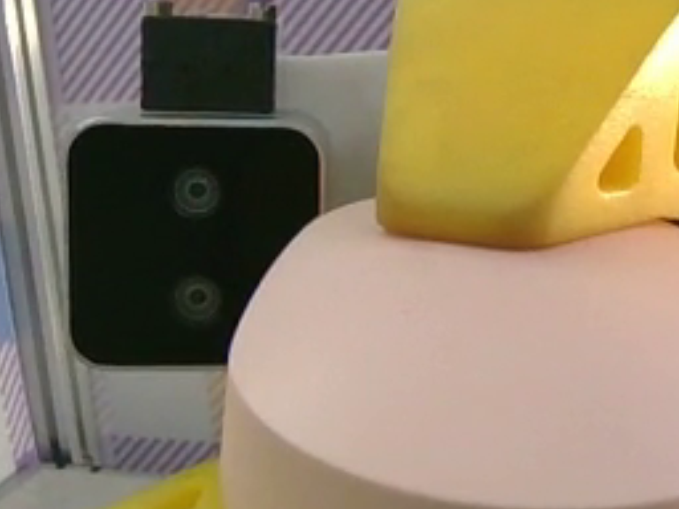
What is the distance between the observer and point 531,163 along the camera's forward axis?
80mm

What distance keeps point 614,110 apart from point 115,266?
4.63 inches

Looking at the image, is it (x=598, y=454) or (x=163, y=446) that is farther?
(x=163, y=446)

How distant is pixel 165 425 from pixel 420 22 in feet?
2.578

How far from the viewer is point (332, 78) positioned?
181 millimetres

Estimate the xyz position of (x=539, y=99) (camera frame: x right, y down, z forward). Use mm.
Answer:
(16, -13, 83)

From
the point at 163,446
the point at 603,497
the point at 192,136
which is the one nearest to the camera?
the point at 603,497

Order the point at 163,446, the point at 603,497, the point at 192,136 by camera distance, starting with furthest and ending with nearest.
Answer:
1. the point at 163,446
2. the point at 192,136
3. the point at 603,497

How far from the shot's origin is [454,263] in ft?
0.260

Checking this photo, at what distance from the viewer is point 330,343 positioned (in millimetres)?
70

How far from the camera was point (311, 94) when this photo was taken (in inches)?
7.18

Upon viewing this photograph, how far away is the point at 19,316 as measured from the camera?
2.722 feet

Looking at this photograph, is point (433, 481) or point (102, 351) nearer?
point (433, 481)

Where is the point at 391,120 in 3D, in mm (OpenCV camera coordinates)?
(4, -11, 86)

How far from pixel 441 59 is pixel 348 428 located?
0.125ft

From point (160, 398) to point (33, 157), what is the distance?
20.7 cm

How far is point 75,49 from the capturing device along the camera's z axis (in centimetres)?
78.2

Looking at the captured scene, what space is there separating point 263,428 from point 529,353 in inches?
0.67

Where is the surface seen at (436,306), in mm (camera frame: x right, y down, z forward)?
(7, 3, 72)

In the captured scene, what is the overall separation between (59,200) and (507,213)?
0.773m

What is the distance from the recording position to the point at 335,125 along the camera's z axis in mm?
182

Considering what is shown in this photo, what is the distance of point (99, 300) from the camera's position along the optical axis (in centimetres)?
18.3

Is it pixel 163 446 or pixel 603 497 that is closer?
pixel 603 497
